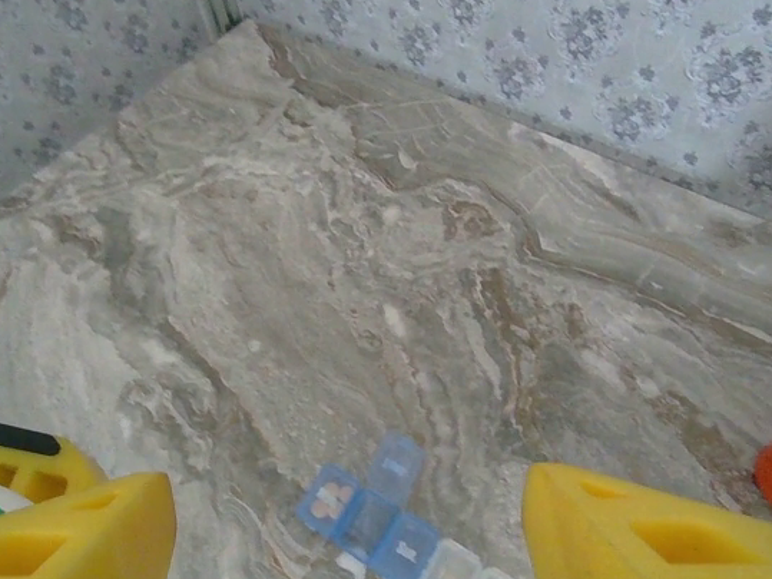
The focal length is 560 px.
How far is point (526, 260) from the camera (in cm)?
46.4
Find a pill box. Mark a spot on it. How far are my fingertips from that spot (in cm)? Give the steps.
Where the fingertips would meet: at (347, 494), depth ≈ 9.3 cm
Pill box: at (404, 532), depth ≈ 33.9 cm
Ahead = object depth - fingertip depth = 33.9 - 9.3 = 24.6 cm
Right of the fingertips ≈ 3.7 cm
Down from the fingertips ≈ 11.6 cm
Total distance = √(ahead² + right² + down²) = √(24.6² + 3.7² + 11.6²) = 27.4 cm
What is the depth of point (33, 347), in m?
0.482
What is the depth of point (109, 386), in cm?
45.1
